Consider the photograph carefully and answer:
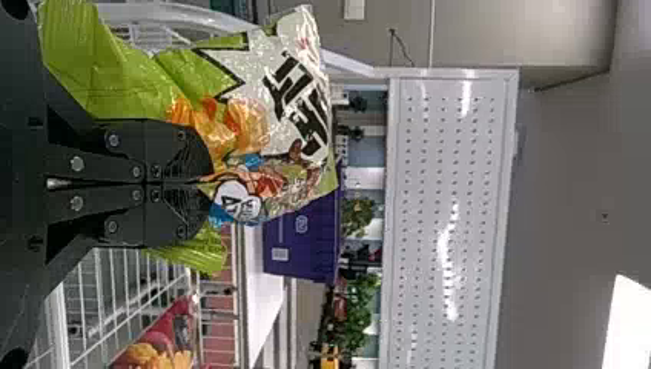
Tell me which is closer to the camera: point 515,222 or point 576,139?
point 576,139

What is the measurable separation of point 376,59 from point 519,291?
2.406 metres

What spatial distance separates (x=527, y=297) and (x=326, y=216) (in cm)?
240.1

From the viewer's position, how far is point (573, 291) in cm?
224.1

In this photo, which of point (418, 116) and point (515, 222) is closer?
point (418, 116)

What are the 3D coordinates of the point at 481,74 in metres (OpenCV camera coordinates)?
(0.237, -0.165, 0.504)

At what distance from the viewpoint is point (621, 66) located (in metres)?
1.898

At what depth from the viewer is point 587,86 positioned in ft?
7.126

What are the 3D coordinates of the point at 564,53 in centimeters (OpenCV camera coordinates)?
(143.7, -78.4, 198.2)

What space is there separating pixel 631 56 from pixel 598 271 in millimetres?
1257

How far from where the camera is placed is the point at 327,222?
1415 millimetres

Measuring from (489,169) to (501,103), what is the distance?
10.2 centimetres

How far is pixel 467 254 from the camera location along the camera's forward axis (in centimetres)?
54.2

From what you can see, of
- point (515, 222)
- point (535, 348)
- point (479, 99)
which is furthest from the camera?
point (515, 222)

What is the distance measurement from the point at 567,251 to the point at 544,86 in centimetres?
126.4

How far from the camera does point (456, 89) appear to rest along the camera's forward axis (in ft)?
1.669

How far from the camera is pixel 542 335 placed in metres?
2.582

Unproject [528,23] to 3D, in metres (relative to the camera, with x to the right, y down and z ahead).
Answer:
(1.221, -0.957, 1.977)

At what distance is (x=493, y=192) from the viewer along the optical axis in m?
0.525

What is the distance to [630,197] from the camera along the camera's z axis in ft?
5.916

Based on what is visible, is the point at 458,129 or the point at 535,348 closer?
the point at 458,129

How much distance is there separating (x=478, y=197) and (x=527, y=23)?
200.0cm

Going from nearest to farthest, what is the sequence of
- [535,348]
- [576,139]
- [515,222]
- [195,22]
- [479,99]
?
[195,22] < [479,99] < [576,139] < [535,348] < [515,222]
